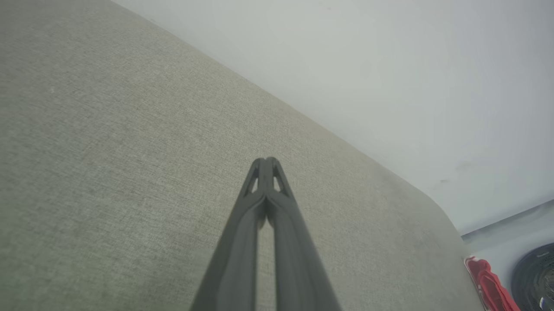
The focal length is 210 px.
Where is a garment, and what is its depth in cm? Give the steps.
Pixel: (487, 280)
Edge pixels: (478, 294), (499, 280)
Span in pixels = sqrt((499 - 478)^2 + (294 - 280)^2) = 25 px
True span ≈ 4.9 cm
Depth = focal length * true span / span in pixels = 210 * 4.9 / 25 = 41.2 cm
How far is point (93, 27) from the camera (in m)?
0.274
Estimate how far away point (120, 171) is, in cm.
17.5
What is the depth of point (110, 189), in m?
0.163
